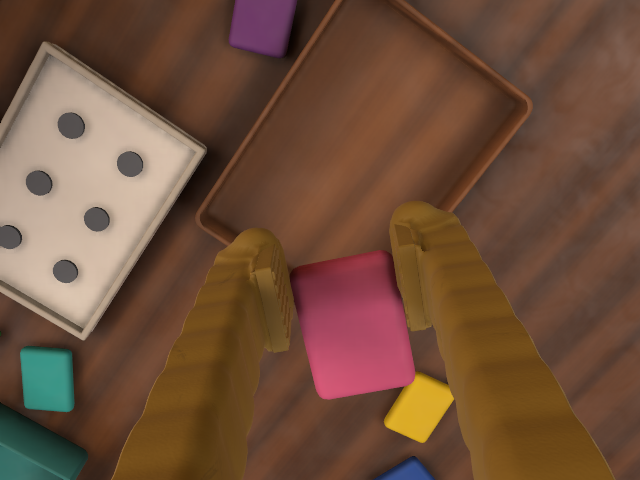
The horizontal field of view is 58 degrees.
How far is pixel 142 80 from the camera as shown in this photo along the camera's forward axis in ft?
1.456

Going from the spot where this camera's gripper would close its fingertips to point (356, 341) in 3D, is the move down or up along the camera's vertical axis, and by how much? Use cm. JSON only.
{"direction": "down", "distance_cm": 3.1}

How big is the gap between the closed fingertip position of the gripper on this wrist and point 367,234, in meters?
0.243

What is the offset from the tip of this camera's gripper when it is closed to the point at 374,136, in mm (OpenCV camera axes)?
(34, -92, 216)

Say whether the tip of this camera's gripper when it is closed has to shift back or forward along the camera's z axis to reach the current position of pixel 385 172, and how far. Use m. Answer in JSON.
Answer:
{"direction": "forward", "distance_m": 0.225}

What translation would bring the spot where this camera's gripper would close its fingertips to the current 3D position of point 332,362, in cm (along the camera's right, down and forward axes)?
(-0.3, 4.1, 0.9)

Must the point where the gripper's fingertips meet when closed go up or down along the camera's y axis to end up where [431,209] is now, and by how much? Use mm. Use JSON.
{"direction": "up", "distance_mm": 23}

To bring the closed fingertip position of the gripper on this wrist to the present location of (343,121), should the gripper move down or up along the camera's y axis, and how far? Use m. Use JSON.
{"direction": "up", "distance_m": 0.103}

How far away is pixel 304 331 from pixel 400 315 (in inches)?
1.59

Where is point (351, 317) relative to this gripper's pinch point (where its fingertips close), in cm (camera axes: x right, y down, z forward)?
(0.5, 2.1, 0.3)

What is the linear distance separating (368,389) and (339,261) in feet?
0.191

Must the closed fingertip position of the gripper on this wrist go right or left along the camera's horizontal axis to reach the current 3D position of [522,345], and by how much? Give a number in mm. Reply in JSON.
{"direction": "right", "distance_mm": 35}

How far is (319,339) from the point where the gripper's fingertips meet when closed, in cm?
3.2

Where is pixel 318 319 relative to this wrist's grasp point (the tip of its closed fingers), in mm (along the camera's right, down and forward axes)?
(-9, 22, 3)

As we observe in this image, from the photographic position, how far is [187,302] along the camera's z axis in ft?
1.637

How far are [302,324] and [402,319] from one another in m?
0.042

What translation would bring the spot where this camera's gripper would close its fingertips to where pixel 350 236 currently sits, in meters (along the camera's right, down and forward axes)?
(0.017, -0.014, 0.241)

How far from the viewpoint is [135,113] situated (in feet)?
1.449

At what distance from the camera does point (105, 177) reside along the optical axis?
457 mm

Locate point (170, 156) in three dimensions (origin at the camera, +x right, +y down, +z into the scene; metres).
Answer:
(-0.117, -0.066, 0.451)
